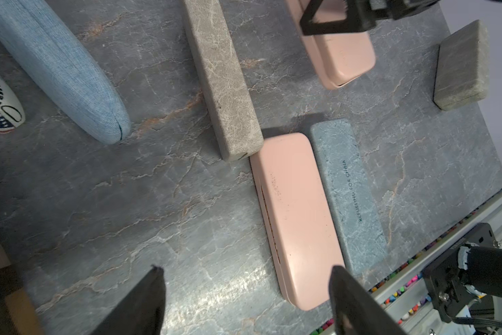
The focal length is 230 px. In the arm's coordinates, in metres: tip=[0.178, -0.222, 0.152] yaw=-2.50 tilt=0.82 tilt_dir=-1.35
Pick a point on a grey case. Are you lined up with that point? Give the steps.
Grey case: at (221, 64)
Going straight down, the gripper lands at: (183, 243)
Error right in the picture: about 0.011 m
Error up in the picture: about 0.140 m
Picture right, in the arm's axes = (cos(yaw), sin(yaw)) = (cos(-2.50), sin(-2.50)) = (-0.801, -0.598)
Picture up, in the arm's axes = (-sin(yaw), cos(yaw)) = (0.598, -0.801)
Move = error right * picture right + error up * picture up = 0.011 * (-0.801, -0.598) + 0.140 * (0.598, -0.801) = (0.075, -0.119) m
Target = tip + move = (0.178, -0.222) + (0.075, -0.119) = (0.253, -0.341) m
Distance to move = sqrt(0.075^2 + (-0.119)^2) = 0.141 m
Lined up (within 0.02 m)? 0.141 >= 0.02, so no
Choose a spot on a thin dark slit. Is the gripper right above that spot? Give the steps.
Thin dark slit: at (343, 82)
Going straight down, the gripper lands at: (183, 243)
Error right in the picture: about 0.135 m
Error up in the picture: about 0.146 m
Picture right, in the arm's axes = (cos(yaw), sin(yaw)) = (cos(-2.50), sin(-2.50)) = (-0.801, -0.598)
Picture up, in the arm's axes = (-sin(yaw), cos(yaw)) = (0.598, -0.801)
Move = error right * picture right + error up * picture up = 0.135 * (-0.801, -0.598) + 0.146 * (0.598, -0.801) = (-0.021, -0.198) m
Target = tip + move = (0.178, -0.222) + (-0.021, -0.198) = (0.157, -0.420) m
Distance to move = sqrt((-0.021)^2 + (-0.198)^2) = 0.199 m
Lined up (within 0.02 m)? 0.199 >= 0.02, so no
